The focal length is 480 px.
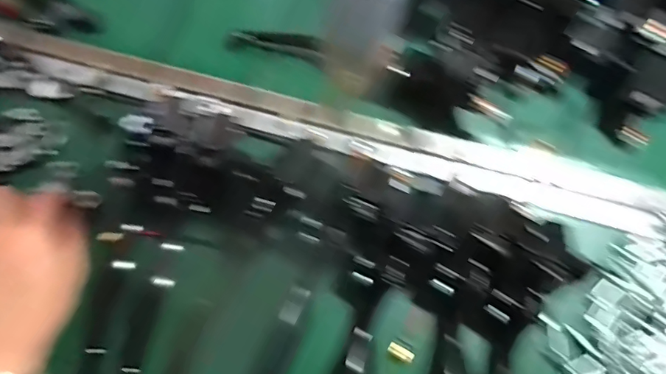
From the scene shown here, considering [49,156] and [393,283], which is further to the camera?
[49,156]

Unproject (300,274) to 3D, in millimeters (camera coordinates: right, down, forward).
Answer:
(-28, 70, 383)

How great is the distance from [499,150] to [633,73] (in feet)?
0.431

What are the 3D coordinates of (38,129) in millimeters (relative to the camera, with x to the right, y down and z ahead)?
(-276, -54, 431)

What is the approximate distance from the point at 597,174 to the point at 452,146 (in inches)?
5.01

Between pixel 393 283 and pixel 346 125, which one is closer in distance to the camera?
pixel 393 283

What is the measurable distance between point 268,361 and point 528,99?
0.324m

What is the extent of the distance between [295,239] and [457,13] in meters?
0.262

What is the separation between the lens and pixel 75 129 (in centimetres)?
43.5

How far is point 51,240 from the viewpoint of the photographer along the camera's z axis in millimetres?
365

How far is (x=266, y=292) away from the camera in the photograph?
385mm

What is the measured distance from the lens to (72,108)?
1.464ft

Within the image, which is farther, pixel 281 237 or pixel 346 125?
pixel 346 125

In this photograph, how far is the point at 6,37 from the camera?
1.631 ft

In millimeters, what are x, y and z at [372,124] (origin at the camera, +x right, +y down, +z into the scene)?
(34, -57, 436)

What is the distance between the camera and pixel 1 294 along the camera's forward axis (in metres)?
0.339

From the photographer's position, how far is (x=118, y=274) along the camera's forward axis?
0.389 metres

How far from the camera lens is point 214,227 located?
1.313ft

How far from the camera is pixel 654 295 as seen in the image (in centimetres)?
39.5

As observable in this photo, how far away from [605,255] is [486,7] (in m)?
0.240

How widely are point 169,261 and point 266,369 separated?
0.394ft
